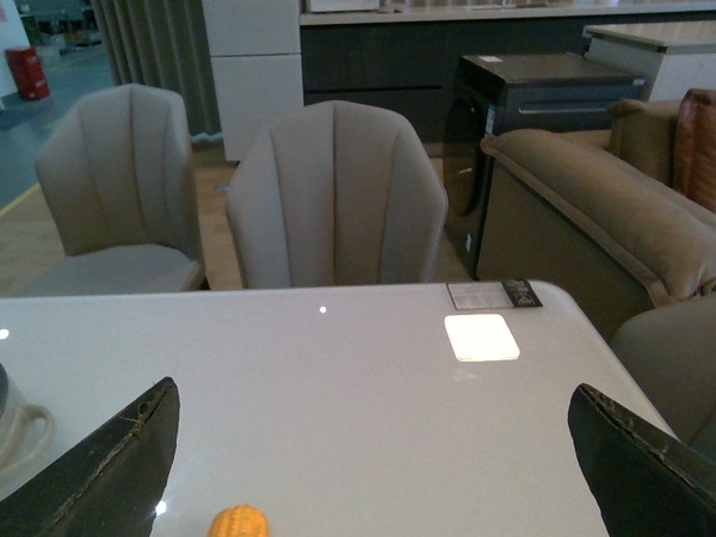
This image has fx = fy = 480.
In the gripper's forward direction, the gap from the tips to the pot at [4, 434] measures nineteen centimetres.
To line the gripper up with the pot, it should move twenty-seven centimetres to the left and twenty-one centimetres down.
